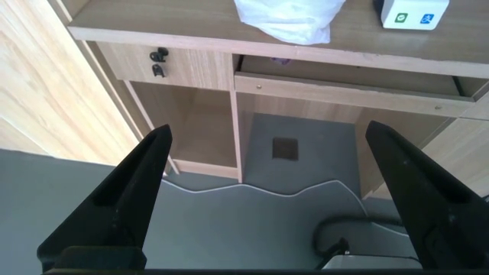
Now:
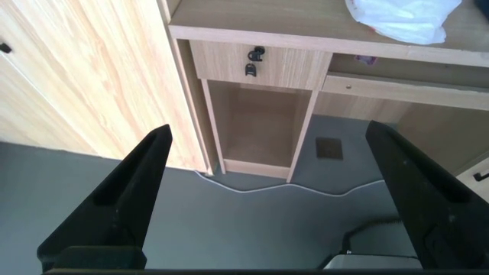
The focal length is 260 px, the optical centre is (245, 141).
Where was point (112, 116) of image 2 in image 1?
[49, 116]
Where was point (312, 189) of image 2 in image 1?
[263, 189]
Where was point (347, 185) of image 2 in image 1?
[299, 185]
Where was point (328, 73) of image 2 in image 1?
[235, 74]
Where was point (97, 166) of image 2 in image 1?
[52, 167]
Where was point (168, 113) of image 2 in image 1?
[100, 113]
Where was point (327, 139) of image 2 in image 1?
[283, 139]
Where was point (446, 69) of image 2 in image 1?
[353, 70]
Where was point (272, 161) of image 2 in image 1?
[220, 161]
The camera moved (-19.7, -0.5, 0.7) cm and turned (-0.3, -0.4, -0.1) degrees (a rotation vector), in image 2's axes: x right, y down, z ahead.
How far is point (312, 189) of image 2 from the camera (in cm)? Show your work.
Same point in image 1: (263, 189)
Lens distortion: small
Without the rotation = (263, 189) rotated by (0.3, 0.4, 0.1) degrees = (265, 188)
Shift in x = 265 − 312 = -47 px
Pixels from centre = 265 − 245 = 20 px
Depth = (focal length × move right − pixels from centre × move ahead) ÷ shift = (260 × (-19.7) − 20 × 0.7) ÷ (-47) = (-5122 − 14) ÷ (-47) = -5136 ÷ (-47) = 109.3 cm
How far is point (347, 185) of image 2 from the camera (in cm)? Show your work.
Same point in image 1: (299, 185)
Lens distortion: small
Without the rotation = (299, 185) rotated by (0.3, 0.4, 0.1) degrees = (301, 184)
Shift in x = 301 − 347 = -46 px
Pixels from centre = 301 − 245 = 56 px
Depth = (focal length × move right − pixels from centre × move ahead) ÷ shift = (260 × (-19.7) − 56 × 0.7) ÷ (-46) = (-5122 − 39.2) ÷ (-46) = -5161.2 ÷ (-46) = 112.2 cm
